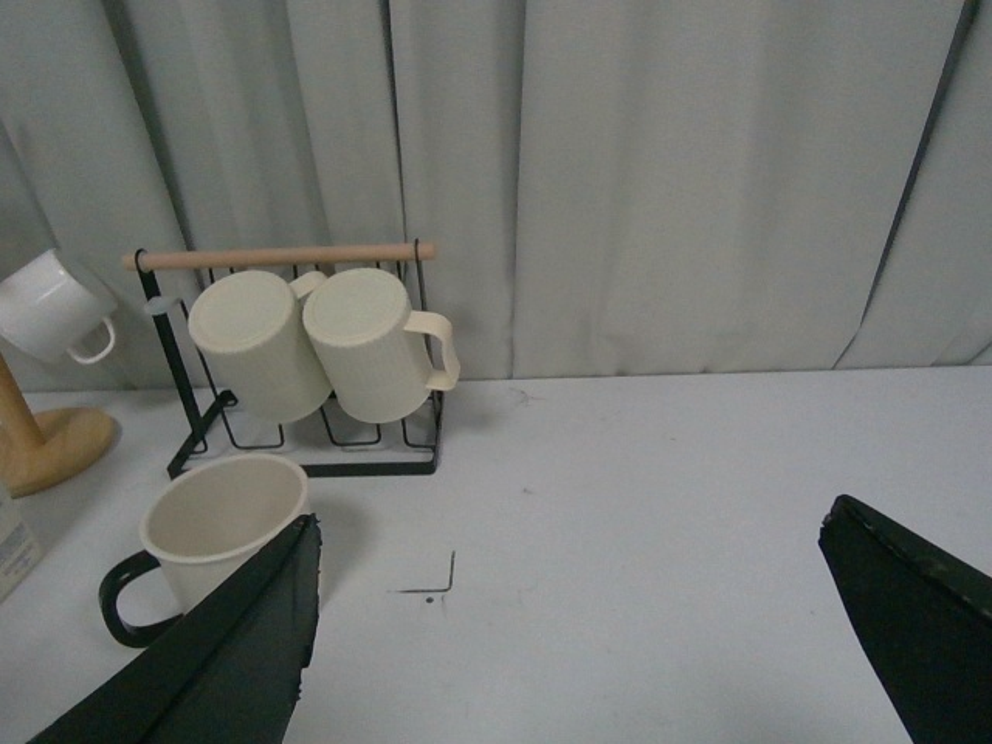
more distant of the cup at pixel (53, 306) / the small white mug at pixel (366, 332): The cup.
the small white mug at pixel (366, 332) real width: 89 mm.
